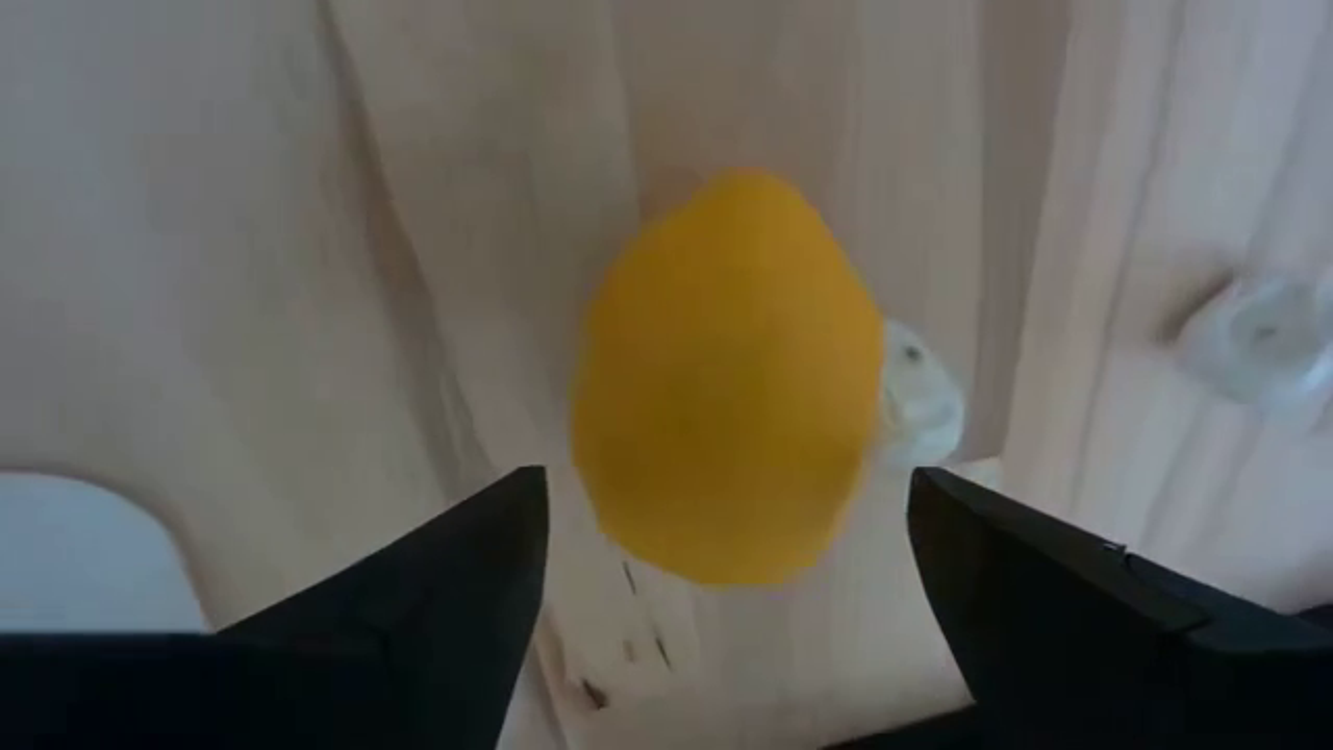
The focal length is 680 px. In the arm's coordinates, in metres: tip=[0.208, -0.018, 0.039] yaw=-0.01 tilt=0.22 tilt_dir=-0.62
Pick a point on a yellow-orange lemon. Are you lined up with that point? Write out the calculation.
Yellow-orange lemon: pixel (727, 376)
Spot straight below the gripper: (737, 489)
Gap right in the image ≈ -0.001 m
Gap up in the image ≈ 0.018 m
Image right, in the arm's axes = (cos(yaw), sin(yaw)) = (cos(-0.01), sin(-0.01)) = (1.000, -0.010)
Image up, in the arm's axes = (-sin(yaw), cos(yaw)) = (0.010, 1.000)
Move = gap right * image right + gap up * image up = -0.001 * (1.000, -0.010) + 0.018 * (0.010, 1.000) = (-0.001, 0.018) m
Target = tip + move = (0.208, -0.018) + (-0.001, 0.018) = (0.207, 0.000) m
Length of the move = sqrt((-0.001)^2 + 0.018^2) = 0.018 m
Lined up (within 0.02 m)? 0.018 < 0.02, so yes
